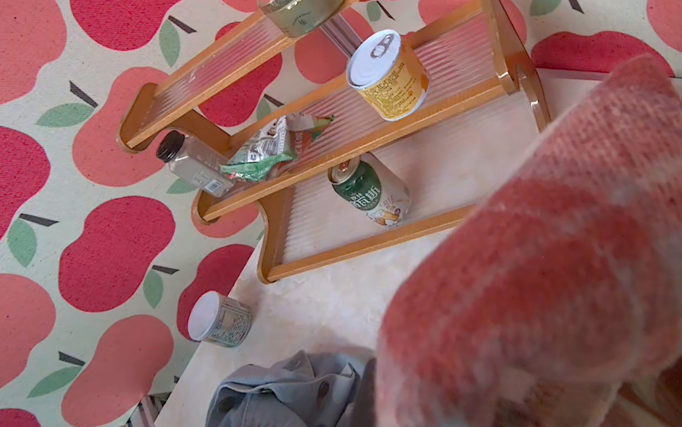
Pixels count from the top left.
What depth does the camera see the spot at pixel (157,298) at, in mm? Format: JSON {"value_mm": 819}
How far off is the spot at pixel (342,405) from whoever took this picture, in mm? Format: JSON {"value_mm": 530}
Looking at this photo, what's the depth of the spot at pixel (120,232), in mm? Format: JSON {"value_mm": 748}
